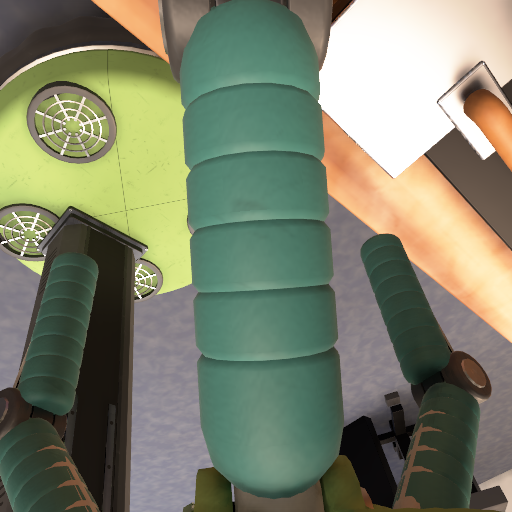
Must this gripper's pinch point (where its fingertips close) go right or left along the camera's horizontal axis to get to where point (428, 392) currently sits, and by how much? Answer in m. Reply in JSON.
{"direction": "right", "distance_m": 0.052}

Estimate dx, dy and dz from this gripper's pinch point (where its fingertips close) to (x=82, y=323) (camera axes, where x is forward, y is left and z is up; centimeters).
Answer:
(0.1, 4.2, -3.9)

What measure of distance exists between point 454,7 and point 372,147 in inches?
3.06

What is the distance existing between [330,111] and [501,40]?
93 mm

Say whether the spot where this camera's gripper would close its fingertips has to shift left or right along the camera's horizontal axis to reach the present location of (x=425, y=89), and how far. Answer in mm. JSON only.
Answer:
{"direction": "right", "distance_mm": 99}

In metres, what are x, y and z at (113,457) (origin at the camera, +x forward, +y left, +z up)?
(0.597, 0.184, -0.261)

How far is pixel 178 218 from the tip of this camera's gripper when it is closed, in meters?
0.800

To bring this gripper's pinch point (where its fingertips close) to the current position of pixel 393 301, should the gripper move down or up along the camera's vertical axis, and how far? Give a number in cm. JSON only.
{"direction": "down", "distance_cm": 3.3}

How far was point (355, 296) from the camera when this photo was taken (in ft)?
5.095

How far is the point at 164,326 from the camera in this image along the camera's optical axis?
1.483 meters

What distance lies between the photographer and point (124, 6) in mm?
213

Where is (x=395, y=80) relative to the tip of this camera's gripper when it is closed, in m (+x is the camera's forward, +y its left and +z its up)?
(0.112, -0.080, 0.072)

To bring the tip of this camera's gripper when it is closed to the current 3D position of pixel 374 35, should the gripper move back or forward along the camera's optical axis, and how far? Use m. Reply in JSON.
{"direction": "forward", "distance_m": 0.094}

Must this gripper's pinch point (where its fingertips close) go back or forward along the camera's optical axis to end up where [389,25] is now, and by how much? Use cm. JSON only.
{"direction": "forward", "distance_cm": 9.3}

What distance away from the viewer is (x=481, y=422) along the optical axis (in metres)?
2.435

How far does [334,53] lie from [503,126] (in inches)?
3.81

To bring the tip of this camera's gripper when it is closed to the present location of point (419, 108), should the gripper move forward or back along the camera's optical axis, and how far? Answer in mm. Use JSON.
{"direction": "forward", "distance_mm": 126}

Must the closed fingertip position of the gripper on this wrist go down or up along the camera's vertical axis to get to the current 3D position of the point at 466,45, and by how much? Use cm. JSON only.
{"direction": "up", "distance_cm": 8.8}

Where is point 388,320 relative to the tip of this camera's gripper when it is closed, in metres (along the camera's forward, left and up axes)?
(0.005, -0.046, -0.038)

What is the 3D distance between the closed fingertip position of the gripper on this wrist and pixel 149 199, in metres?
0.773
